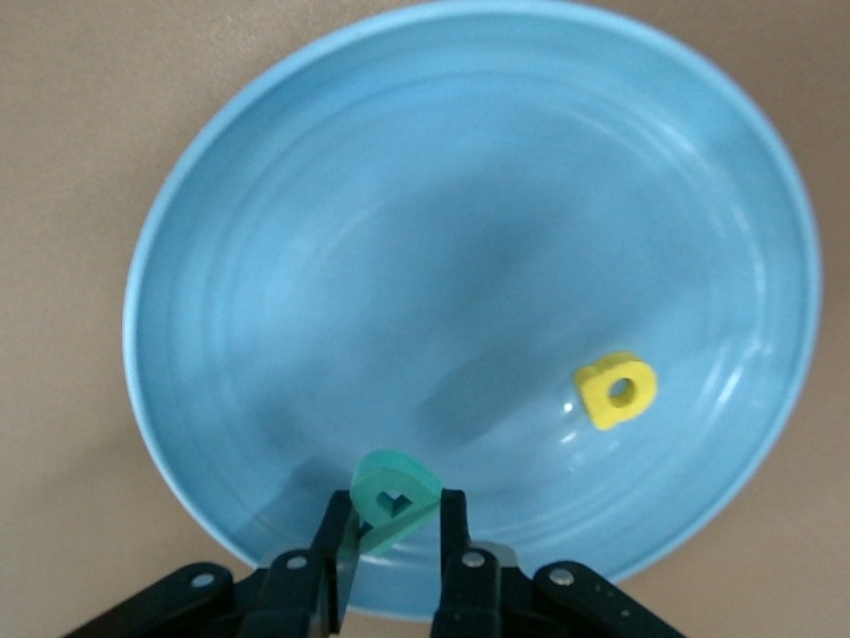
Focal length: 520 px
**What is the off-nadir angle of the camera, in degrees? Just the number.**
24

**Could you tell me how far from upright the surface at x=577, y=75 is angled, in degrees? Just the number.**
46

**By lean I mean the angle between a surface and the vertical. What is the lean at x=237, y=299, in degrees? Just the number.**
70

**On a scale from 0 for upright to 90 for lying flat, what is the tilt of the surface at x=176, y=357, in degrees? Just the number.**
47

